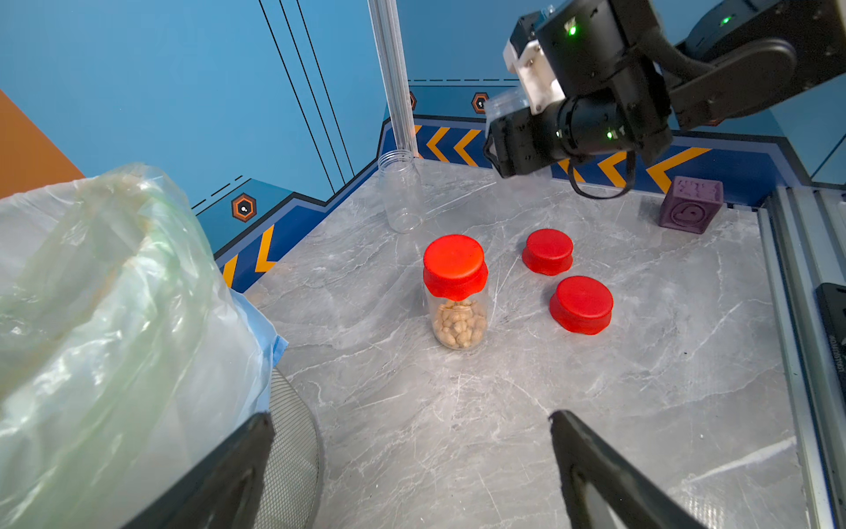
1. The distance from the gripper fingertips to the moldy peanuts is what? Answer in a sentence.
It's 26.1 cm.
